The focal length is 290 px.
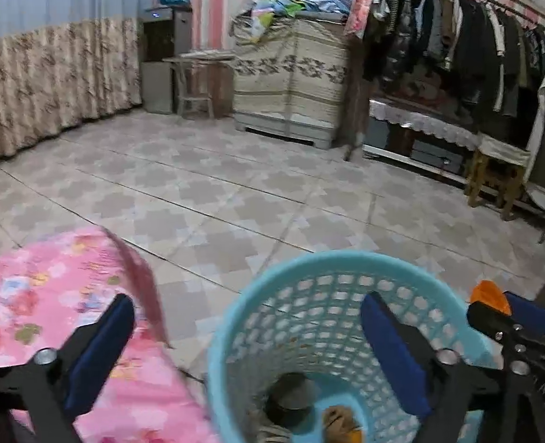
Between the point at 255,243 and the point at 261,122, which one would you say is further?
the point at 261,122

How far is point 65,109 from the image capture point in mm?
1864

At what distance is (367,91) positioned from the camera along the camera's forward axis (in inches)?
71.53

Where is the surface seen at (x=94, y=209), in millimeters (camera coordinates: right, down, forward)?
(-795, -53, 1138)

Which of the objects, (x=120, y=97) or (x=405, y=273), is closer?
(x=405, y=273)

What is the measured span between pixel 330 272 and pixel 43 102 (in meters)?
2.50

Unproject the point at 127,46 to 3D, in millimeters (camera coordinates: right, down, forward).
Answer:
(-1316, -1634, 2115)

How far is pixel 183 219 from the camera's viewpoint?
1.15m

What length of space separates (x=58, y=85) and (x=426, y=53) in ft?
8.64

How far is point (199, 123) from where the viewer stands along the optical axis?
7.343ft

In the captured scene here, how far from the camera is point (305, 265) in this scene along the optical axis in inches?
10.70

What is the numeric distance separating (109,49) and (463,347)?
289.7 centimetres

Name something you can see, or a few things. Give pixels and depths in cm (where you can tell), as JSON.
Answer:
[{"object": "turquoise mesh basket", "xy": [341, 257]}, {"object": "covered cabinet", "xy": [293, 70], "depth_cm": 170.4}, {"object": "clothes rack", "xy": [458, 34], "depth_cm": 115.5}, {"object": "pink floral cloth", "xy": [9, 294], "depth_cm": 20.4}, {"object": "brown crumpled paper wad", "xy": [339, 418], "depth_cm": 28.4}]

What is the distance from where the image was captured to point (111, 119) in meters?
2.27

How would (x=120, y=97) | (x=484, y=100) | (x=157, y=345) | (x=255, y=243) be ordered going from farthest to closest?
(x=120, y=97), (x=484, y=100), (x=255, y=243), (x=157, y=345)

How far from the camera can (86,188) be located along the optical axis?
1278 millimetres

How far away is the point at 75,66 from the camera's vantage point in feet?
5.78

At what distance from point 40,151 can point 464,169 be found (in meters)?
3.04
